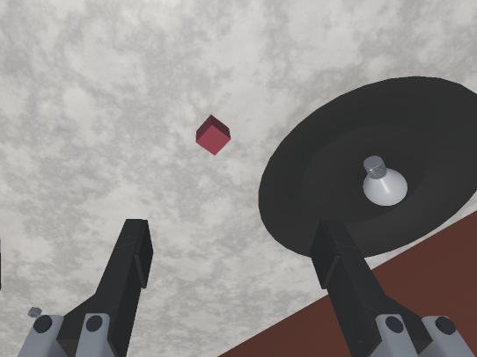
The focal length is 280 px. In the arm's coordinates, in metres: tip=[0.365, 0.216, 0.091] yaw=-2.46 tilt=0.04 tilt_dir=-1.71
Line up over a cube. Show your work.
Cube: pixel (213, 134)
Spot straight below the gripper: (216, 103)
Error right in the image ~ -0.003 m
Error up in the image ~ -0.020 m
Image right, in the arm's axes = (cos(yaw), sin(yaw)) = (cos(-2.46), sin(-2.46)) = (-0.777, -0.630)
Image up, in the arm's axes = (-sin(yaw), cos(yaw)) = (0.630, -0.777)
Move = error right * image right + error up * image up = -0.003 * (-0.777, -0.630) + (-0.020) * (0.630, -0.777) = (-0.010, 0.017) m
New position = tip + move = (0.365, 0.216) + (-0.010, 0.017) = (0.355, 0.233) m
Distance to move = sqrt((-0.010)**2 + 0.017**2) = 0.01972 m
Lined up before moving (within 0.02 m)? 0.01972 < 0.02, so yes
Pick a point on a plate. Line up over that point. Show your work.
Plate: pixel (408, 141)
Spot straight below the gripper: (216, 103)
Error right in the image ~ 0.195 m
Error up in the image ~ -0.039 m
Image right, in the arm's axes = (cos(yaw), sin(yaw)) = (cos(-2.46), sin(-2.46)) = (-0.777, -0.630)
Image up, in the arm's axes = (-sin(yaw), cos(yaw)) = (0.630, -0.777)
Move = error right * image right + error up * image up = 0.195 * (-0.777, -0.630) + (-0.039) * (0.630, -0.777) = (-0.176, -0.093) m
New position = tip + move = (0.365, 0.216) + (-0.176, -0.093) = (0.189, 0.123) m
Distance to move = sqrt((-0.176)**2 + (-0.093)**2) = 0.199 m
Lined up before moving (within 0.02 m)? 0.199 >= 0.02, so no
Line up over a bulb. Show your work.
Bulb: pixel (383, 183)
Spot straight below the gripper: (216, 103)
Error right in the image ~ 0.162 m
Error up in the image ~ -0.068 m
Image right, in the arm's axes = (cos(yaw), sin(yaw)) = (cos(-2.46), sin(-2.46)) = (-0.777, -0.630)
Image up, in the arm's axes = (-sin(yaw), cos(yaw)) = (0.630, -0.777)
Move = error right * image right + error up * image up = 0.162 * (-0.777, -0.630) + (-0.068) * (0.630, -0.777) = (-0.169, -0.049) m
New position = tip + move = (0.365, 0.216) + (-0.169, -0.049) = (0.196, 0.167) m
Distance to move = sqrt((-0.169)**2 + (-0.049)**2) = 0.176 m
Lined up before moving (within 0.02 m)? 0.176 >= 0.02, so no
